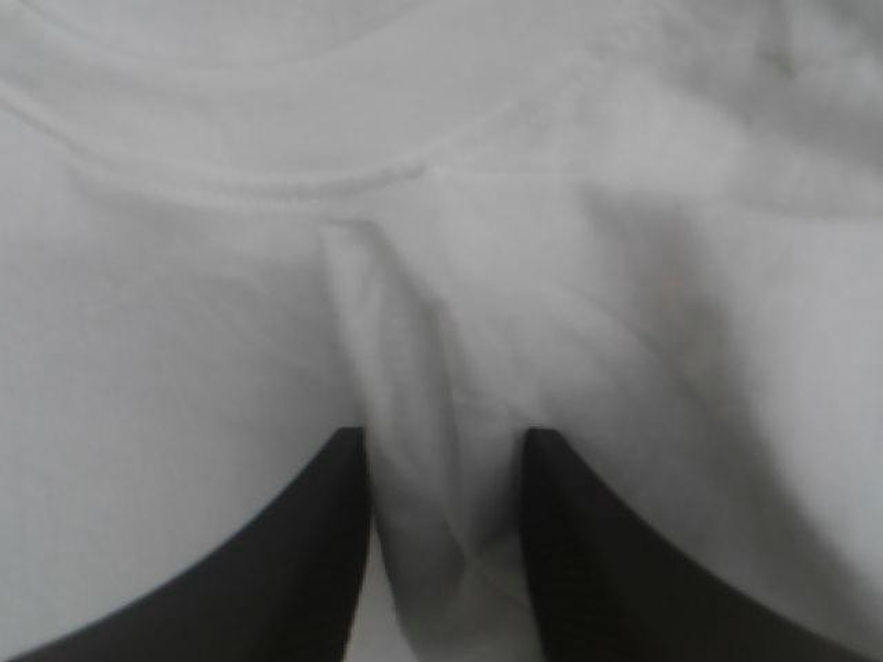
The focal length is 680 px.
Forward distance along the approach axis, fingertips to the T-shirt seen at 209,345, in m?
0.018 m
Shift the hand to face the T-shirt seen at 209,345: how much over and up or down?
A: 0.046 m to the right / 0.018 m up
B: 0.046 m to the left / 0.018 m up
B
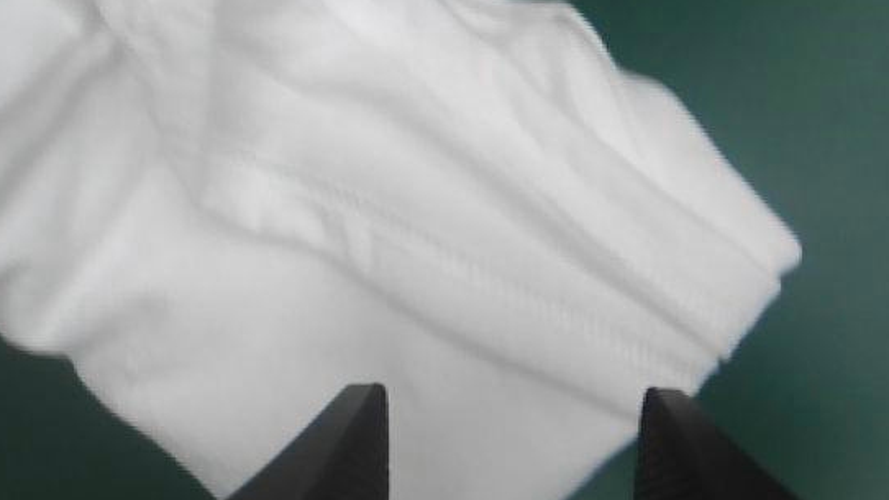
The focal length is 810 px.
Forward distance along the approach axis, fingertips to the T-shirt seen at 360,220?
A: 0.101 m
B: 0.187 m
A
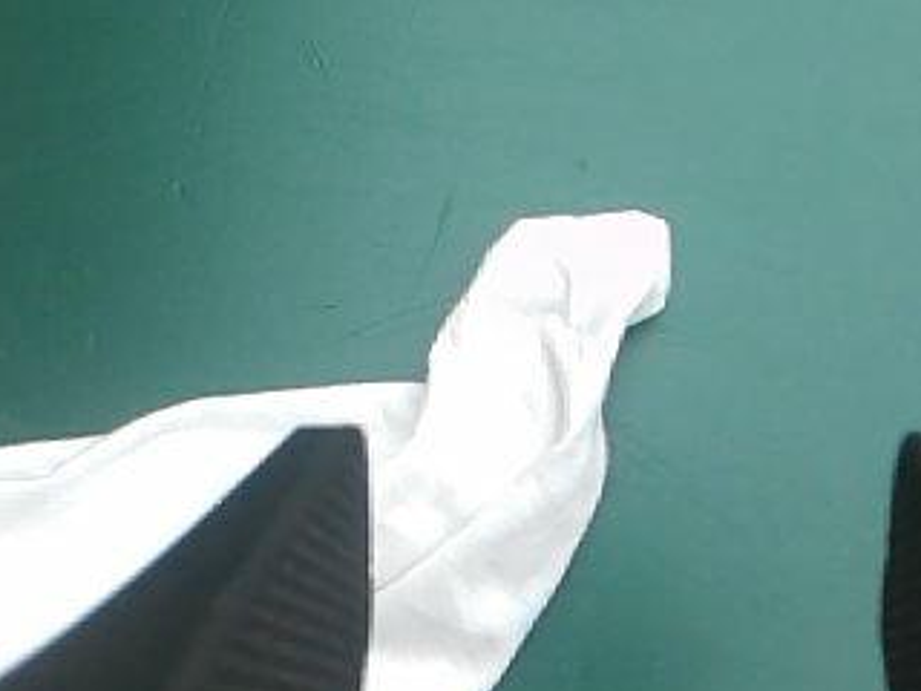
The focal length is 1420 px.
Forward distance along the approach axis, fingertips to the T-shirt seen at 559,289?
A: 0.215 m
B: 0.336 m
A
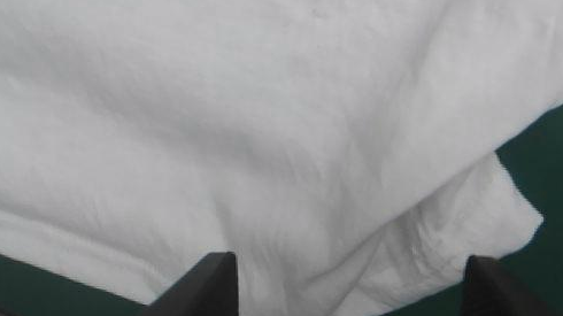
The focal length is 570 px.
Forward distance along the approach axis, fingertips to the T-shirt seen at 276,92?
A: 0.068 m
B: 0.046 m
A
